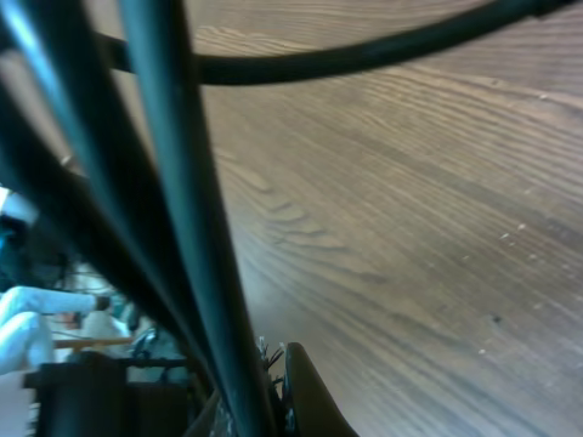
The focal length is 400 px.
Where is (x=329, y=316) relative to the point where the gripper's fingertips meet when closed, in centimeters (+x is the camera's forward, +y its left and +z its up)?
(23.8, -3.5, -4.8)

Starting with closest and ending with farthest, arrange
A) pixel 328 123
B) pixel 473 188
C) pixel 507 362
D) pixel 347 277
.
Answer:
pixel 507 362 < pixel 473 188 < pixel 347 277 < pixel 328 123

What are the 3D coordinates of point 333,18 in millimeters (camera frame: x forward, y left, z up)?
(449, -48, 228)

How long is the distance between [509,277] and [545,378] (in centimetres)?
5.8

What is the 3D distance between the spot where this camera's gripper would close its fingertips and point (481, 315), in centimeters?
19.7

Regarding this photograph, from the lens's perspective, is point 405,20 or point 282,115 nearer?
point 405,20

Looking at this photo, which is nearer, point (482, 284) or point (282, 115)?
point (482, 284)

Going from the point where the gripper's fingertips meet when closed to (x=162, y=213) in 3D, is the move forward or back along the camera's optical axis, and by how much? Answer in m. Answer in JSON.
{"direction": "back", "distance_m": 0.043}

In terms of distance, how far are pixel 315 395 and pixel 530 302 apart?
213 millimetres

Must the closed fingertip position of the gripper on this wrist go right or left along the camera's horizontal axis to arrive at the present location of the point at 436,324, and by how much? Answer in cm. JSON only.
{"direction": "right", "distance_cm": 10.0}

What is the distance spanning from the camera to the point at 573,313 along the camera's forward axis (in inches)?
8.50

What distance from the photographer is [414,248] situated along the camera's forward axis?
0.294m

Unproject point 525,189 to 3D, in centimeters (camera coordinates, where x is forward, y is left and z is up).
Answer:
(25.1, -14.8, 1.8)

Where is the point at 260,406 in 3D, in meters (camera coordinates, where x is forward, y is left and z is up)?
(0.062, 0.005, -0.029)

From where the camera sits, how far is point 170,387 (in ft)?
1.164

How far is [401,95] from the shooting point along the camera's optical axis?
0.346m

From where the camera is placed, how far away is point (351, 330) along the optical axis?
0.312 m

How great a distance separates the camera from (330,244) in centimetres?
35.4

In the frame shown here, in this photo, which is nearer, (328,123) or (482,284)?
(482,284)

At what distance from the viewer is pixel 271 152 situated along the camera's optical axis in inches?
18.11

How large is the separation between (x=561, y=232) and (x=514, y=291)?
0.142 ft

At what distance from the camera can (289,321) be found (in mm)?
363

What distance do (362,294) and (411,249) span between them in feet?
0.175

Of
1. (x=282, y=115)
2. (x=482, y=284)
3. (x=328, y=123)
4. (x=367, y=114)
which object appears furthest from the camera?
(x=282, y=115)

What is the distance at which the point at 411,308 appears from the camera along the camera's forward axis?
28.3 cm

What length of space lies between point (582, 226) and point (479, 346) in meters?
0.091

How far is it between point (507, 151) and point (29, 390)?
37.6 cm
